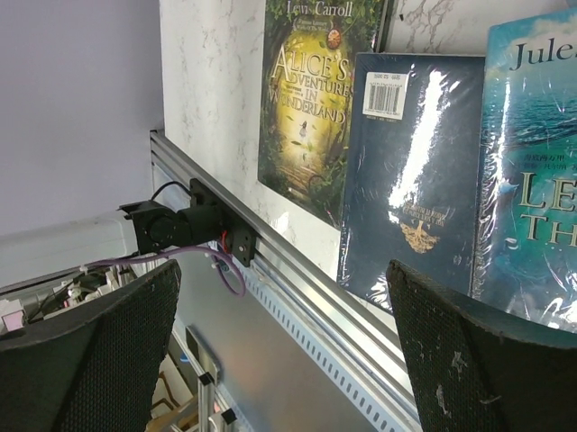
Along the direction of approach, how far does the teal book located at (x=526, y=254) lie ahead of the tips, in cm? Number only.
3.0
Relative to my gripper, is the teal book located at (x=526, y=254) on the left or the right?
right
